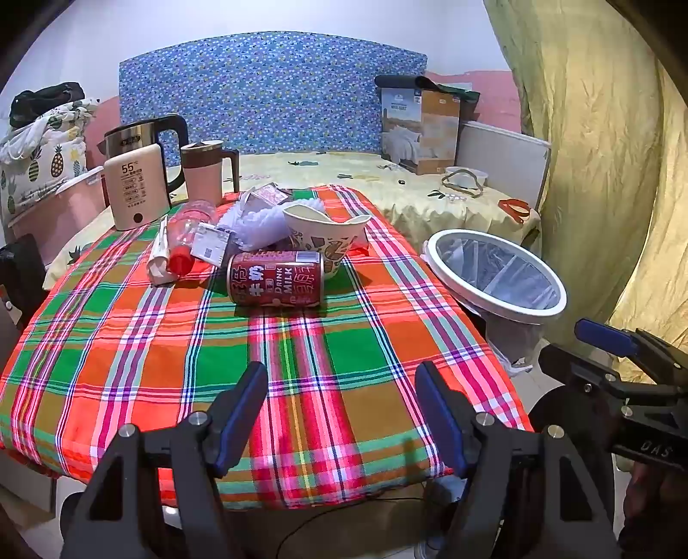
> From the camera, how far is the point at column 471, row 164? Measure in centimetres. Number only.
126.0
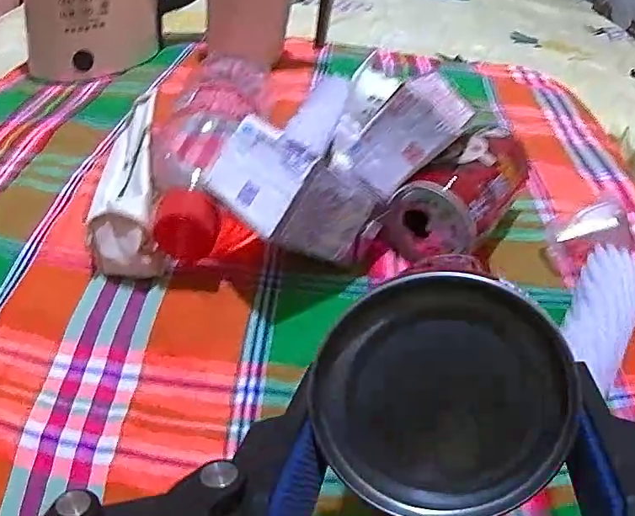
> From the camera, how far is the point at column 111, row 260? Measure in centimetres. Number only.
23.2
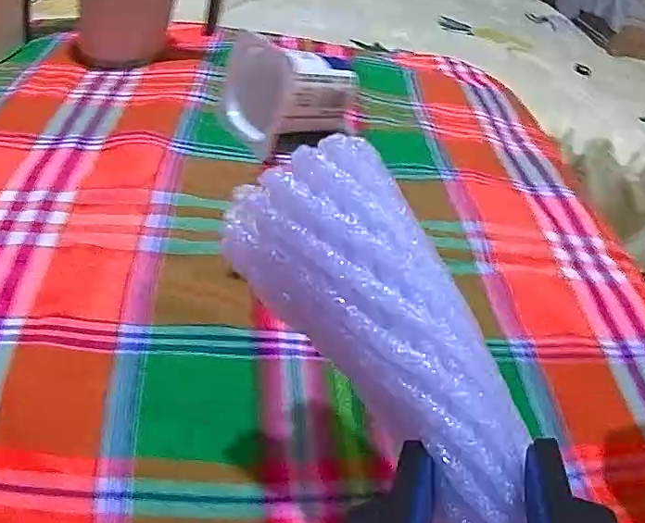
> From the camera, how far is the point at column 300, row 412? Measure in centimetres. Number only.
19.3
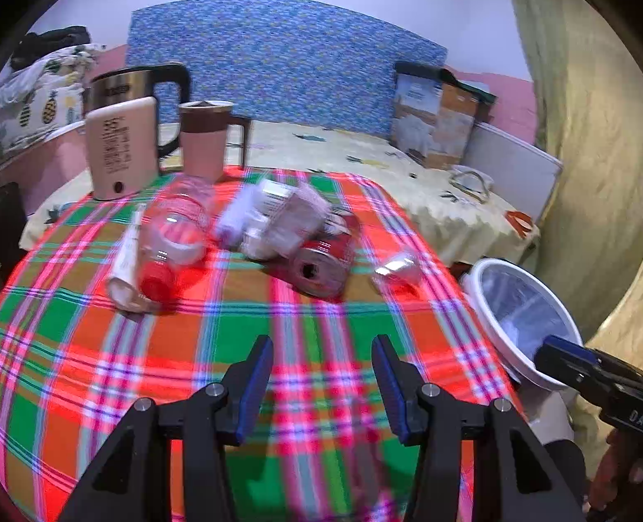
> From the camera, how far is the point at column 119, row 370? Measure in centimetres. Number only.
12.4
